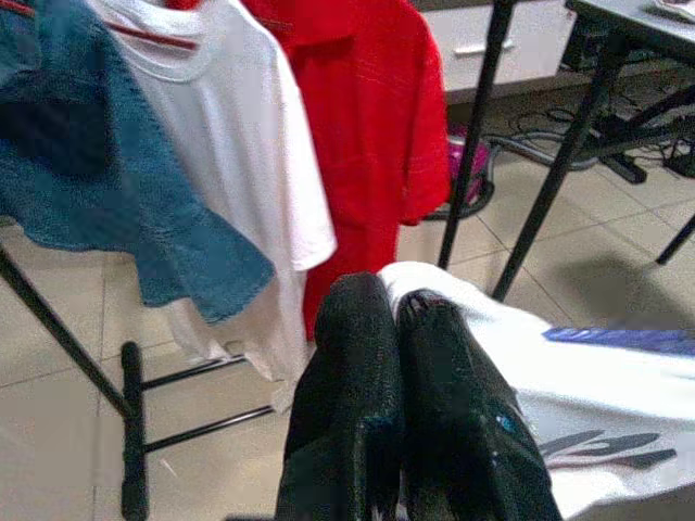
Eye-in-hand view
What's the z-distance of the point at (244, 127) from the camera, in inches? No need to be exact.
18
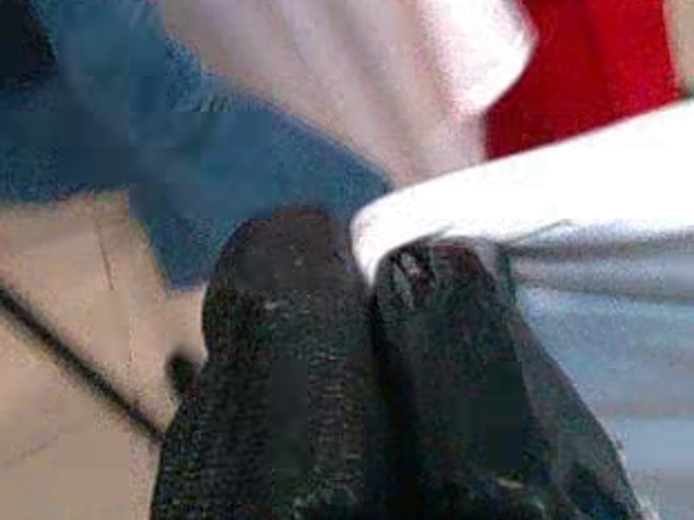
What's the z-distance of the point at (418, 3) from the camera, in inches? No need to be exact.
19
